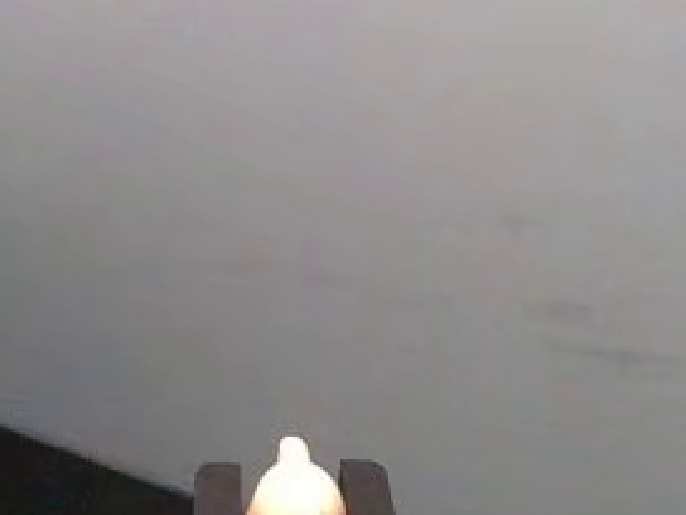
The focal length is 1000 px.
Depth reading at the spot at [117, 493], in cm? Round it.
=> 69
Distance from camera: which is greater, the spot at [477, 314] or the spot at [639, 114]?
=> spot at [477, 314]
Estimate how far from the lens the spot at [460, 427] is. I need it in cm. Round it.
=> 52
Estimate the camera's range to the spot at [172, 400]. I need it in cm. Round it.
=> 65
